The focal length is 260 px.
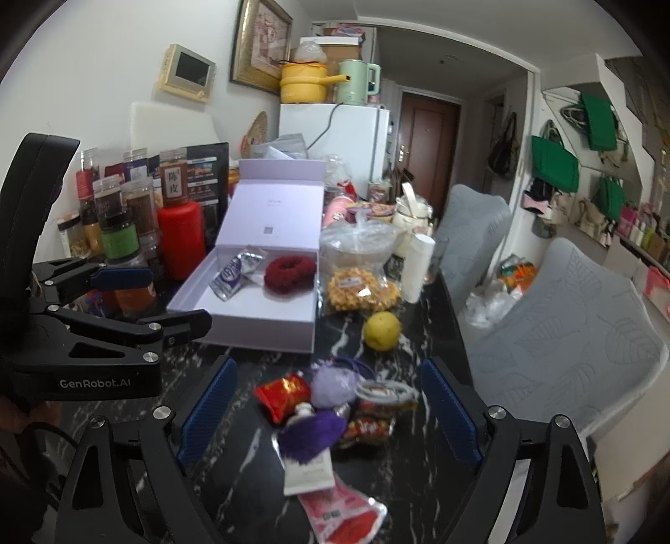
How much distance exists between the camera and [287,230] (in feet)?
1.75

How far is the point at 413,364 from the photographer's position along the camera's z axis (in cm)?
35.4

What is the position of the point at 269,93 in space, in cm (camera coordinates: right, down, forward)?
(-29.1, -94.3, 98.1)

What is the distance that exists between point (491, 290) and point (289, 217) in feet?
5.62

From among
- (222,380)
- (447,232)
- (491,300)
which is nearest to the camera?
(222,380)

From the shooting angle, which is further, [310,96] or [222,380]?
[310,96]

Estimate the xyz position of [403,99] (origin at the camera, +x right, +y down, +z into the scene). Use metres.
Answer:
(1.099, -2.774, 3.003)

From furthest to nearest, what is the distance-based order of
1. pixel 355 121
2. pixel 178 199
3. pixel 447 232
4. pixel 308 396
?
pixel 355 121 > pixel 447 232 > pixel 178 199 > pixel 308 396

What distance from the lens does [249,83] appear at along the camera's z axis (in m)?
0.76

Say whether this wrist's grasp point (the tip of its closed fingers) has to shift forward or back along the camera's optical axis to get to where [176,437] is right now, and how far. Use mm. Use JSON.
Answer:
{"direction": "back", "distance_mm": 67}

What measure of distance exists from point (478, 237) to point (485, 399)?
0.44 metres

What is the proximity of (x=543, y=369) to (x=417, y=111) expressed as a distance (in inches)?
155.49

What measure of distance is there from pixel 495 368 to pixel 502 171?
1930 millimetres

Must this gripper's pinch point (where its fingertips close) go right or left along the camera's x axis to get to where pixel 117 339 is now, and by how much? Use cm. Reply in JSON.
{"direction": "left", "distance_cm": 10.1}

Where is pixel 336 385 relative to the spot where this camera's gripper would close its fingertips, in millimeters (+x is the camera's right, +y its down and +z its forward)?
(6, 72, 139)

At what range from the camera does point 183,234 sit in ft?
1.45

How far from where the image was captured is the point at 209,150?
0.49 metres

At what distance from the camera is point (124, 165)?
0.36 m

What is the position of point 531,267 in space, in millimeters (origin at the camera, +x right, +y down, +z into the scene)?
(1653, -149, 1632)

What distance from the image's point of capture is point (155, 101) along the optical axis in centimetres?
42.9

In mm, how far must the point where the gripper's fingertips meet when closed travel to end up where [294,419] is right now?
159

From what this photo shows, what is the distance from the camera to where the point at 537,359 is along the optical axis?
39.7 centimetres

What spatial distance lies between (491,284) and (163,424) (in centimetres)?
207.2

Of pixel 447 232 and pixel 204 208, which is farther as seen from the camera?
pixel 447 232

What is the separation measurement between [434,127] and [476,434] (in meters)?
4.17

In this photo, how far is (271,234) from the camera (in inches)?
20.64
